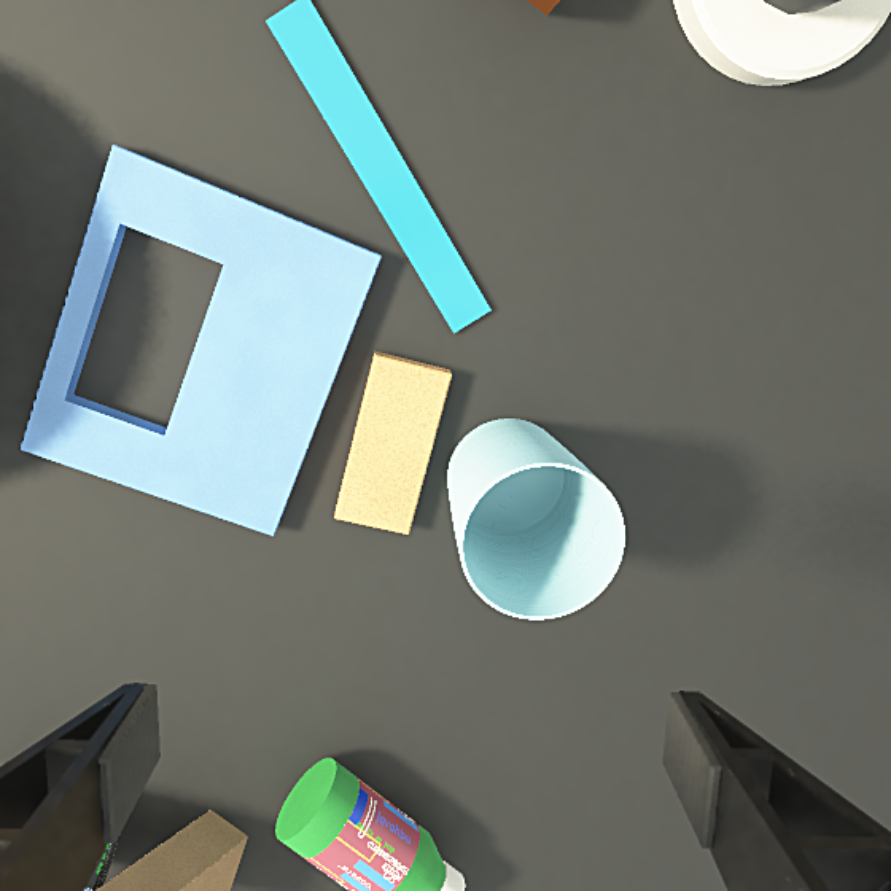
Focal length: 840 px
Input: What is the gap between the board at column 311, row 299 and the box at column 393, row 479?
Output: 0.012 m
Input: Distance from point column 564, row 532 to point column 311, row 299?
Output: 0.148 m
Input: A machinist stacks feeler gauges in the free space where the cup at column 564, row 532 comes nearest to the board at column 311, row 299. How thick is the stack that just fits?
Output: 0.062 m
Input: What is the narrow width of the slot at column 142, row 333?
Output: 0.043 m
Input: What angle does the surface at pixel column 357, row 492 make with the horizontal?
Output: 0 deg
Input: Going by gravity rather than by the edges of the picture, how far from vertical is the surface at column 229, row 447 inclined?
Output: 90 deg
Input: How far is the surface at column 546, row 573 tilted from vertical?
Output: 2 deg
